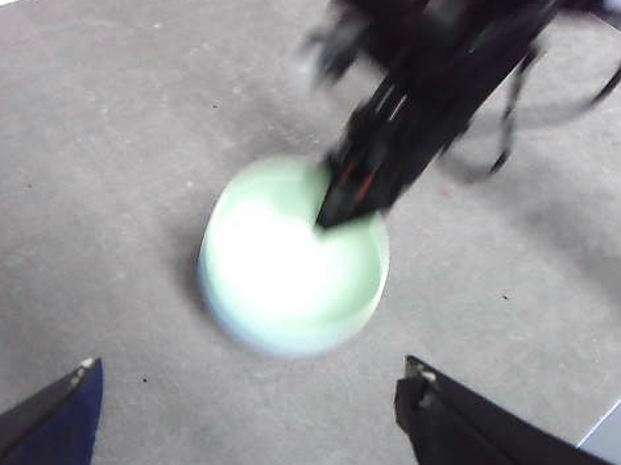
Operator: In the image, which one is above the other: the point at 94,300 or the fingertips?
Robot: The point at 94,300
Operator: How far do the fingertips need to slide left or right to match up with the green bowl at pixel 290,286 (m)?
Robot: 0.03 metres to the right
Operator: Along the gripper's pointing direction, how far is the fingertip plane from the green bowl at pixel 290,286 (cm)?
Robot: About 30 centimetres
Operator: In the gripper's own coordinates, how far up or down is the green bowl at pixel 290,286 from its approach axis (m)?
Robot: 0.11 metres down
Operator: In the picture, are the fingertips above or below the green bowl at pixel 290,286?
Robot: Below
